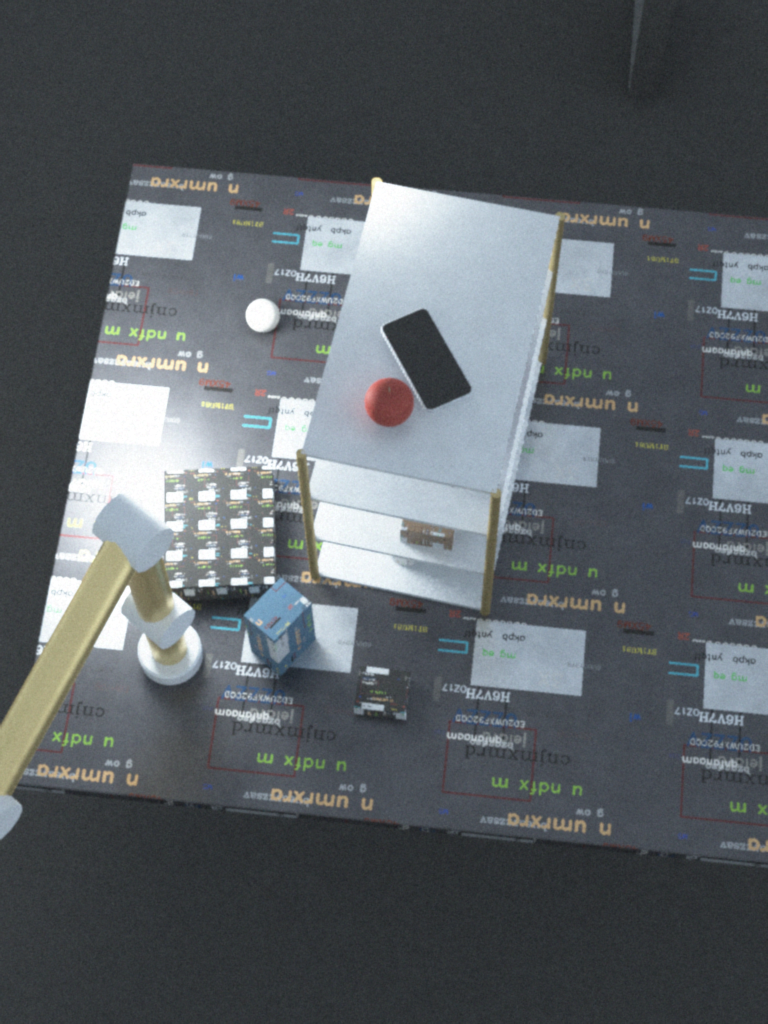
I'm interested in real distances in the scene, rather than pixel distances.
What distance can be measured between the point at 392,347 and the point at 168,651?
1.965 ft

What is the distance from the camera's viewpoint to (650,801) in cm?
298.2

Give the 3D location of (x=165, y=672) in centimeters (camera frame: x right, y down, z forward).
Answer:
(-34.2, 25.2, 304.3)

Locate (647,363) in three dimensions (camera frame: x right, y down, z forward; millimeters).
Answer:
(448, -253, 3304)

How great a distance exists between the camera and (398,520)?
3.018 metres

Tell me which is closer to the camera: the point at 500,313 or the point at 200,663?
the point at 500,313

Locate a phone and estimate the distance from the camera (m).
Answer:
(426,360), 2.796 m

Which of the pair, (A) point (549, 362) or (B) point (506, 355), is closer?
(B) point (506, 355)

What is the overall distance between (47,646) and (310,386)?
2.753 feet

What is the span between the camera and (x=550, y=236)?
289.1 centimetres

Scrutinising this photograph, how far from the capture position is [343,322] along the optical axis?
9.297 ft

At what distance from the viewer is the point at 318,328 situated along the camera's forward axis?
334.1 centimetres

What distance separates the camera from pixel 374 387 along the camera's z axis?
2.722 meters

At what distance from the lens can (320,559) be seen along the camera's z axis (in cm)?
315.0

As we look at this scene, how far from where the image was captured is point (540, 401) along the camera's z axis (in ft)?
10.748

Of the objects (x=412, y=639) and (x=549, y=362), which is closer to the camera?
(x=412, y=639)

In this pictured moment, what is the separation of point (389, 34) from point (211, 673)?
204.2 cm

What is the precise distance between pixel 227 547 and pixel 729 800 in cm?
88.1
